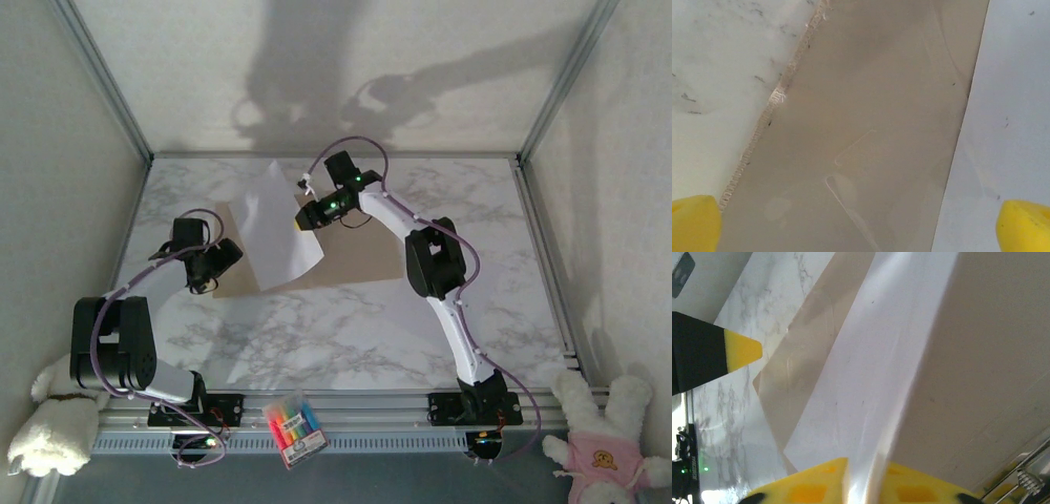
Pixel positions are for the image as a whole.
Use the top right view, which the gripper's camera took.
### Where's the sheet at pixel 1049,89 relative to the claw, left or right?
right

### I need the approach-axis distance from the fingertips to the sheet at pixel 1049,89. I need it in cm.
9

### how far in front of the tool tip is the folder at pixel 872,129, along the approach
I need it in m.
0.04

